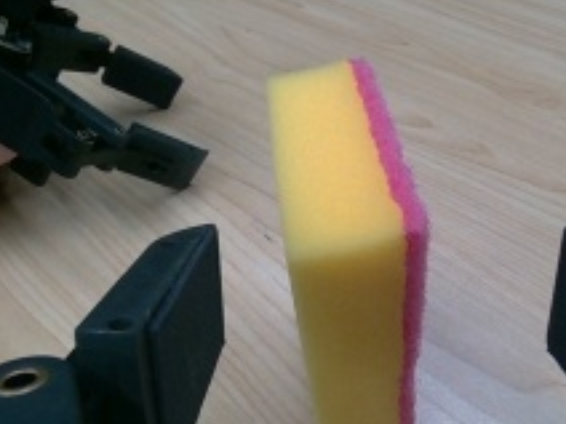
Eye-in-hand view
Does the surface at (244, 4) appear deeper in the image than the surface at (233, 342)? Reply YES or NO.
YES
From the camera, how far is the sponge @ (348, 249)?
11.3 cm
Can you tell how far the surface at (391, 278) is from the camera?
11.8 cm
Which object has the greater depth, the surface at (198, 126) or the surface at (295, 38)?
the surface at (295, 38)
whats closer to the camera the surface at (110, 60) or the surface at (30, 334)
the surface at (30, 334)
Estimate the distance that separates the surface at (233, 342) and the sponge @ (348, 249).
13.0 cm
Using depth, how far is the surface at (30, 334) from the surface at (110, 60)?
16.2 cm
